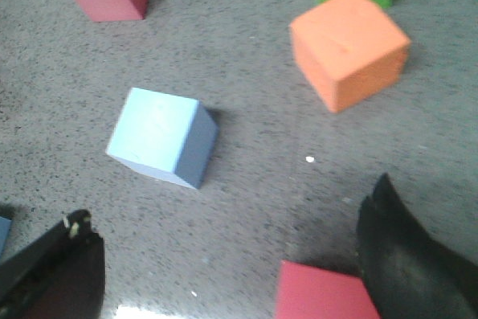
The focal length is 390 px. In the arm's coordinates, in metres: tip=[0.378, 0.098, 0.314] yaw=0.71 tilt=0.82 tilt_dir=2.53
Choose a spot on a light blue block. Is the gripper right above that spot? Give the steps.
Light blue block: pixel (165, 134)
Where the gripper would land: (289, 273)
Gap right in the picture ≈ -0.084 m
Gap up in the picture ≈ 0.101 m
Picture right, in the arm's axes = (cos(yaw), sin(yaw)) = (cos(0.71), sin(0.71)) = (0.758, 0.652)
Picture up, in the arm's axes = (-sin(yaw), cos(yaw)) = (-0.652, 0.758)
Move = gap right · picture right + gap up · picture up = -0.084 · (0.758, 0.652) + 0.101 · (-0.652, 0.758) = (-0.130, 0.022) m
New position = tip + move = (0.378, 0.098) + (-0.130, 0.022) = (0.248, 0.120) m
Length of the move = √((-0.130)² + 0.022²) = 0.132 m
Lined up (within 0.02 m)? 0.132 ≥ 0.02, so no
